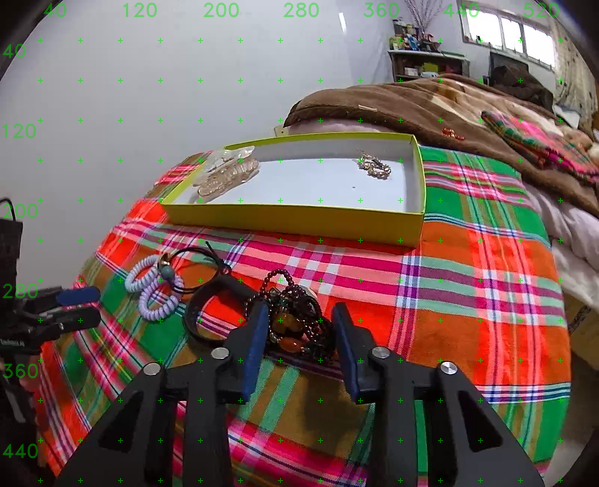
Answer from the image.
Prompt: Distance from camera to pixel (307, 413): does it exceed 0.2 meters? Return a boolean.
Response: False

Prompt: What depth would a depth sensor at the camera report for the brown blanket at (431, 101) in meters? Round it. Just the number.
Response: 0.43

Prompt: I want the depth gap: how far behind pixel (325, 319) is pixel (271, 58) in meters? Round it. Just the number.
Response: 0.76

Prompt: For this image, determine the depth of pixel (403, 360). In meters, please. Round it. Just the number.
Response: 0.07

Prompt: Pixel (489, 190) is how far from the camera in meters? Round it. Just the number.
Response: 0.18

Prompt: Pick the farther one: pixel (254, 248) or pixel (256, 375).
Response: pixel (254, 248)

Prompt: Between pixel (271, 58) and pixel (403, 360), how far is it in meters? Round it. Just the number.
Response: 1.32

